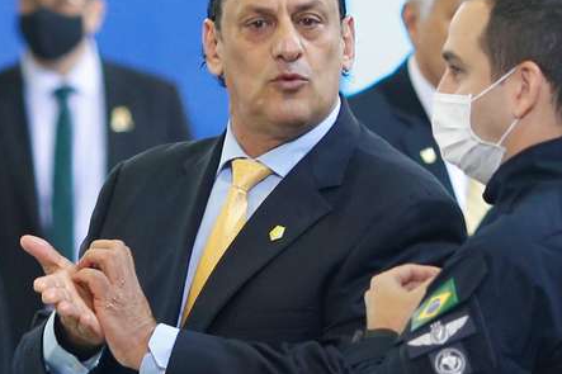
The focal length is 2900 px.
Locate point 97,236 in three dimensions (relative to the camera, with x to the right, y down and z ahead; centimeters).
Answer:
(-36, 10, 576)

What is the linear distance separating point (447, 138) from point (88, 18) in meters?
5.84

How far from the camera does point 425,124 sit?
8.27 m

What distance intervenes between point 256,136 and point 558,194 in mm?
1033

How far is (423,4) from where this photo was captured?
8860 millimetres

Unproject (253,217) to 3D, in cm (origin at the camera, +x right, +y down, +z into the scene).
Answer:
(-5, 6, 532)

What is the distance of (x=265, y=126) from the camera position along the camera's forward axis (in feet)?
18.1

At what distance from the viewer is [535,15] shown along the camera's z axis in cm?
490

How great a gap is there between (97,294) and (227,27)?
0.80 metres

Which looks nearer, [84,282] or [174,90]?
[84,282]

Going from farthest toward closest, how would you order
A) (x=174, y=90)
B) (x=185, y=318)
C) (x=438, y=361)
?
(x=174, y=90) > (x=185, y=318) > (x=438, y=361)

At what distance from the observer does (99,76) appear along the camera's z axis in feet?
35.2

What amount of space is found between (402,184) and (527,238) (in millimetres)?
811

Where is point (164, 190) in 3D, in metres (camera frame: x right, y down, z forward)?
(-0.23, 0.01, 5.69)

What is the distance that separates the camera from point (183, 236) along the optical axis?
548 centimetres

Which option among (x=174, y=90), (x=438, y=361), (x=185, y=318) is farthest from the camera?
(x=174, y=90)

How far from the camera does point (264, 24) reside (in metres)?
5.62

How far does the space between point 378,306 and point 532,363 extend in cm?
44

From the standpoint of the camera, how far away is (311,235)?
17.1ft

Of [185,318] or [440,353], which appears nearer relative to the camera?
[440,353]

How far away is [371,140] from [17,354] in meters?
0.82

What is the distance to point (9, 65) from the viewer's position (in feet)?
36.4
